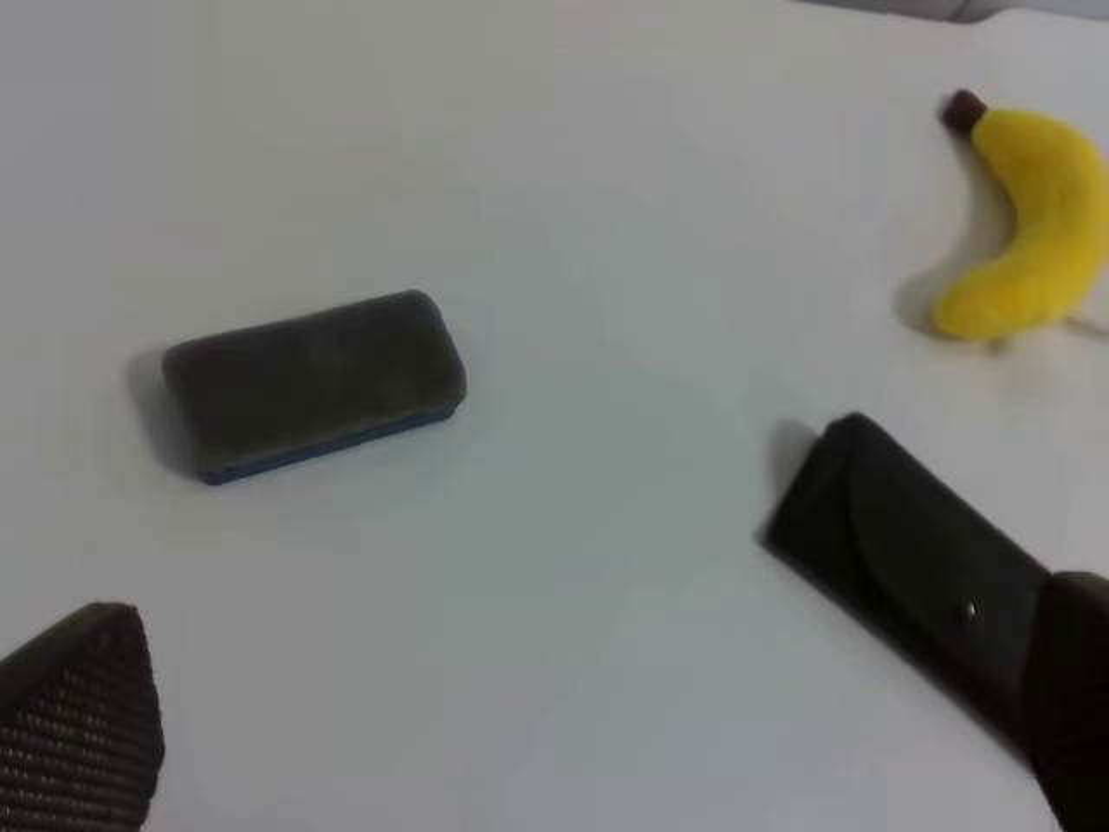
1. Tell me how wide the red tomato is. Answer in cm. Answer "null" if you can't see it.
null
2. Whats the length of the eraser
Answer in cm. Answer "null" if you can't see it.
Around 11.1 cm
